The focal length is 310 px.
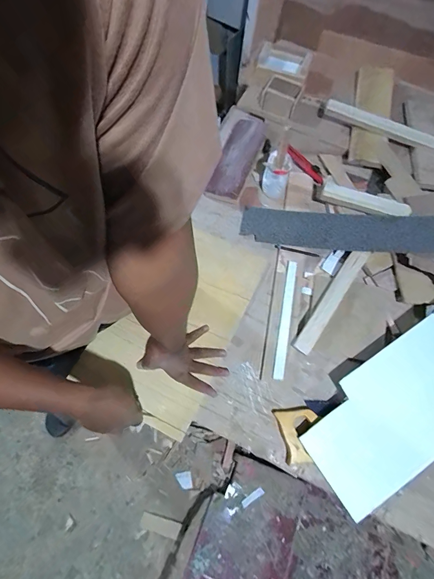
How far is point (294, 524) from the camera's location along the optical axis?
1.029 m

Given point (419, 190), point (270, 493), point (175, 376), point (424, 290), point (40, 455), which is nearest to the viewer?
point (175, 376)

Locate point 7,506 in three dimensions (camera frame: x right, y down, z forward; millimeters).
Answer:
(-750, 778, 1111)

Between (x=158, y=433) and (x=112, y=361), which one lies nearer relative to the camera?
(x=112, y=361)

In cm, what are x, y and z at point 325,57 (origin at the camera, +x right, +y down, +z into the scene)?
(41.4, -88.2, 117.9)

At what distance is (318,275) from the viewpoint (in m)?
0.705

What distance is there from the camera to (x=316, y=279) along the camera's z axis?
70.2 centimetres

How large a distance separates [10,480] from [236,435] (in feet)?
3.468

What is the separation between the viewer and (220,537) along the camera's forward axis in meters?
1.011

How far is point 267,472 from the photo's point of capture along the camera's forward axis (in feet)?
3.585

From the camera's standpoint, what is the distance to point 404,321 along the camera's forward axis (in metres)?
0.670

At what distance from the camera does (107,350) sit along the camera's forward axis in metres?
0.645

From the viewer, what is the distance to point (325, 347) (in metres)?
0.659

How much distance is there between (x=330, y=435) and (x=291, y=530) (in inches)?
26.55

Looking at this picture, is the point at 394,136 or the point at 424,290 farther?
the point at 394,136

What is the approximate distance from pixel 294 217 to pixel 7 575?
1.461 metres

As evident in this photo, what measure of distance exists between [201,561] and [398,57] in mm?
1912

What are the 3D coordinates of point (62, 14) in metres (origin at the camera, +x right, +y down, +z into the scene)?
(-0.066, -0.117, 0.132)

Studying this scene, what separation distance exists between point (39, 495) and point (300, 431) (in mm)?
1079

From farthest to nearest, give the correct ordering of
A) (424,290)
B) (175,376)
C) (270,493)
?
(270,493) → (424,290) → (175,376)

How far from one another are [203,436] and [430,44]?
178.3 cm

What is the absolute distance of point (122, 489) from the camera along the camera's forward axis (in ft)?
3.738
